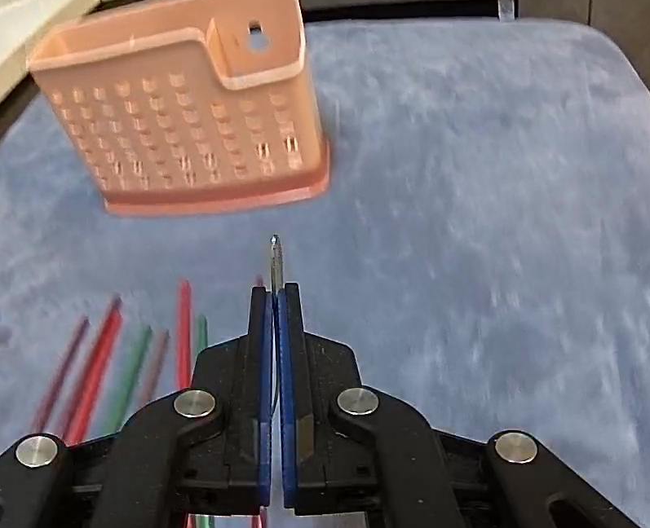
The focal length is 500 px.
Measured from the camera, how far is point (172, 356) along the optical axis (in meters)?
0.296

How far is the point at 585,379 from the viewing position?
246 millimetres

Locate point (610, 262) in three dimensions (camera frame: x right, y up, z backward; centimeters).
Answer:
(18.0, -0.6, -28.4)

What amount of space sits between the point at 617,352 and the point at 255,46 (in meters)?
0.304

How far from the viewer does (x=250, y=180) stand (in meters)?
0.348

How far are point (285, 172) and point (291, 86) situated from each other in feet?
0.230

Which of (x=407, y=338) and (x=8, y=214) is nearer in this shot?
(x=407, y=338)

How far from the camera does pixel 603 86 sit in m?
0.382

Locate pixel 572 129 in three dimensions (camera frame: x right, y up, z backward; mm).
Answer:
(198, 98, -357)

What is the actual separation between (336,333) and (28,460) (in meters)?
0.234

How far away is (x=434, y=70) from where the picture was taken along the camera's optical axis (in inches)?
17.06

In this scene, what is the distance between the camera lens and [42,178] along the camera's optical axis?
0.427 m

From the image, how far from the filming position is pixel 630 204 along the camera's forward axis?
1.000 feet

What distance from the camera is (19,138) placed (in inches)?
19.12

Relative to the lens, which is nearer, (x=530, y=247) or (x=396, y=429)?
(x=396, y=429)

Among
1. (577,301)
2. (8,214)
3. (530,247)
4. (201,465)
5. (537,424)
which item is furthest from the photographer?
(8,214)

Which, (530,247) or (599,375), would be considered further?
(530,247)

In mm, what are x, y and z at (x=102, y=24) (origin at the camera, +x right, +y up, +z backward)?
(-159, 168, -306)

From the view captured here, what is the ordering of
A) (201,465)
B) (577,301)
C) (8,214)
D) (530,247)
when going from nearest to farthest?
1. (201,465)
2. (577,301)
3. (530,247)
4. (8,214)

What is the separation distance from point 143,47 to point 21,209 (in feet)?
0.802

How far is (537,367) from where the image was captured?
0.841ft

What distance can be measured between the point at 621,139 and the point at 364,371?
266 mm

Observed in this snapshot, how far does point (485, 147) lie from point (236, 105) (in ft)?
0.621
